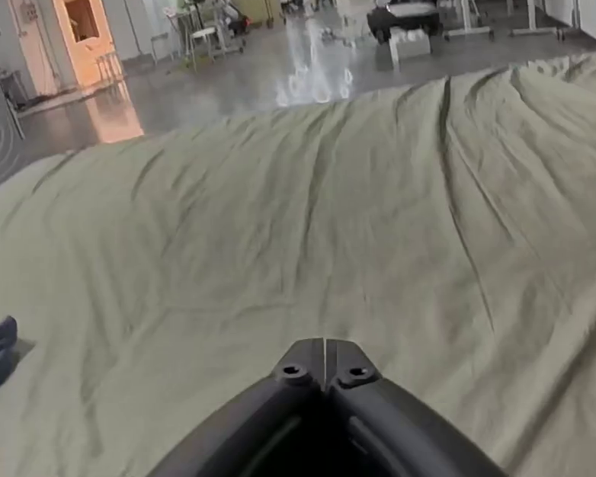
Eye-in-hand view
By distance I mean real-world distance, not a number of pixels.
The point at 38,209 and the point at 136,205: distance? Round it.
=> Straight line: 33 cm.
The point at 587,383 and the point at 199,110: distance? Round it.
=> Straight line: 358 cm.
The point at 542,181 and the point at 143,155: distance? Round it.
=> Straight line: 91 cm.
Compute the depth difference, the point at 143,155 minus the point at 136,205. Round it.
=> The point at 143,155 is farther by 25 cm.
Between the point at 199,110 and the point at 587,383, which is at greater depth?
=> The point at 199,110 is deeper.
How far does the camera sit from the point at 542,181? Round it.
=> About 55 cm.
